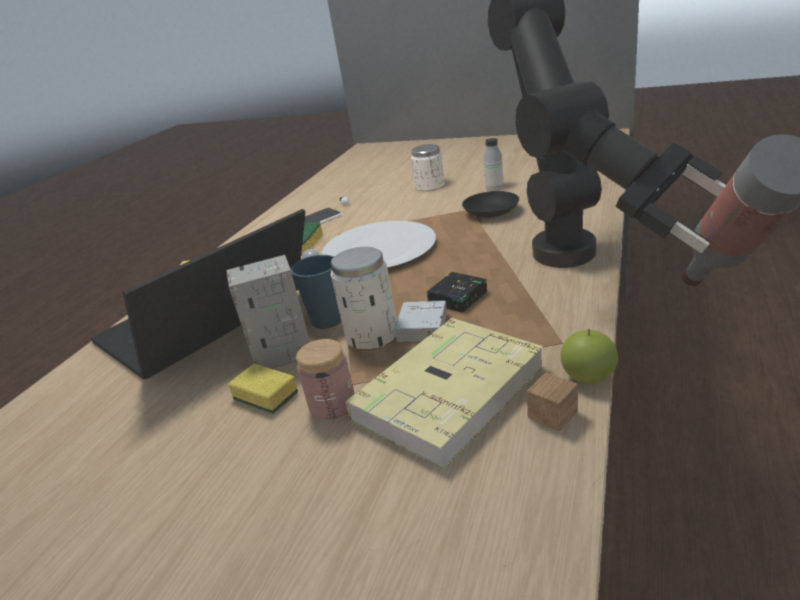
Operator: the box located at <458, 291> how wide
No need to be exact.
Robot: 3 inches
Operator: What's the grasp width for the block located at <552, 401>? No need to be exact.
Robot: 3 inches
Operator: I'm wondering how far the block located at <552, 401> is from the box located at <458, 291>. No need to be exact.
Robot: 14 inches
